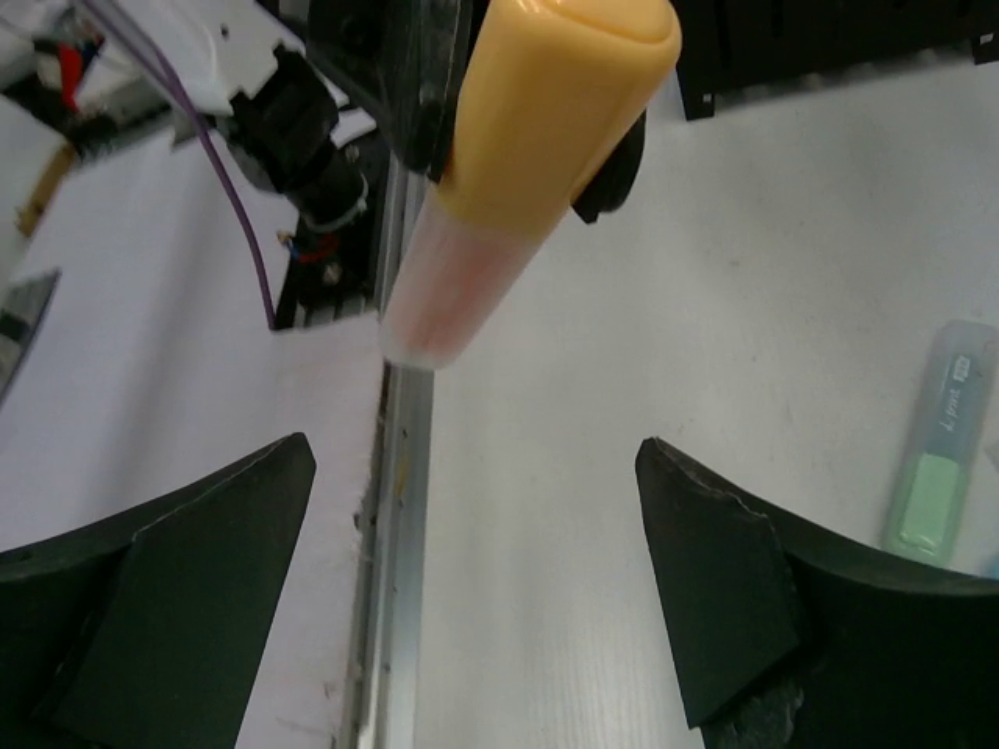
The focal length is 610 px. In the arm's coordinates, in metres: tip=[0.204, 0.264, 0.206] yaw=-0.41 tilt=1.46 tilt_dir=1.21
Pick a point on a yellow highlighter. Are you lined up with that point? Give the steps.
Yellow highlighter: at (564, 74)
Where the gripper would land, going straight down: (626, 613)
Gap right in the image ~ 0.046 m, after correcting for the viewing angle (in raw pixels, the point is left of the landing spot)
Gap up in the image ~ 0.005 m
Image right, in the arm's axes = (cos(yaw), sin(yaw)) = (cos(-0.41), sin(-0.41)) = (0.917, -0.399)
Image up, in the arm's axes = (-sin(yaw), cos(yaw)) = (0.399, 0.917)
Move = gap right * image right + gap up * image up = 0.046 * (0.917, -0.399) + 0.005 * (0.399, 0.917) = (0.044, -0.014) m
Target = tip + move = (0.204, 0.264) + (0.044, -0.014) = (0.248, 0.250) m
Distance to move = sqrt(0.044**2 + (-0.014)**2) = 0.046 m
Lined up (within 0.02 m)? 0.046 >= 0.02, so no
